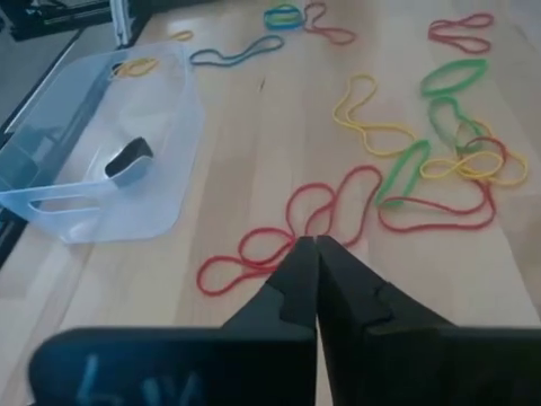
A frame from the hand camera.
pixel (264,28) vs pixel (275,68), which is further away Pixel (264,28).
pixel (441,253) vs pixel (173,185), which is further away Pixel (173,185).
pixel (539,153) vs pixel (257,78), which is further away Pixel (257,78).
How far apart are pixel (539,153) and pixel (264,28) in real space, point to point (centimetres)? 39.7 cm.
From this vantage point, how far off is pixel (482,40) (centimetres)? 40.6 cm.
Let me check the distance from pixel (275,68) to pixel (441,253). In centimetres, please. 31.0 cm.
distance pixel (257,78) and pixel (173,185)
In centimetres, please. 19.8 cm.
